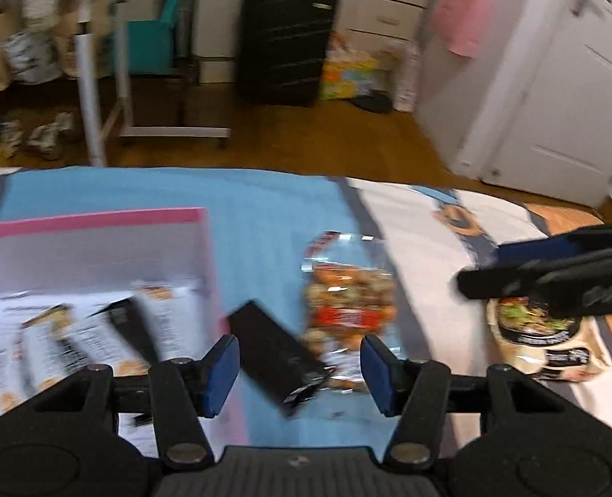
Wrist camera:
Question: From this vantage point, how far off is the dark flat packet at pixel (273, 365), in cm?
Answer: 32.2 cm from the camera.

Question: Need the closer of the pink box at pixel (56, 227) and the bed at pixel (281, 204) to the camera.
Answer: Pretty sure it's the pink box.

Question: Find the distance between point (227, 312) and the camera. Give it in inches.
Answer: I'd say 14.7 in.

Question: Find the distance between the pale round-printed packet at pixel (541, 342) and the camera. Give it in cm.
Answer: Looks like 34.9 cm.

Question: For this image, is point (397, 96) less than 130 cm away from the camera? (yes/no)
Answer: No.

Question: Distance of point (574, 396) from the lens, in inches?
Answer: Looks like 13.7 in.

